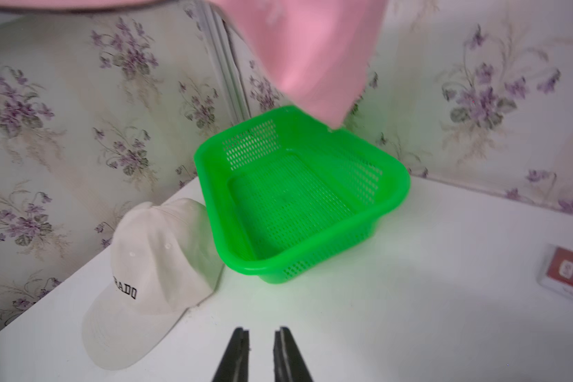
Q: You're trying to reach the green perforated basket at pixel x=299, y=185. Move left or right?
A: Right.
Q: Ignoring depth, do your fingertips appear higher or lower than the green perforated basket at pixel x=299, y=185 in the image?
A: Lower.
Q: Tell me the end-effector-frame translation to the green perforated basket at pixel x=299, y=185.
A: Right: 83 mm; down: 87 mm; forward: 377 mm.
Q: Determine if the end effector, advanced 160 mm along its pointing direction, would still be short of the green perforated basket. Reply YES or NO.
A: YES.
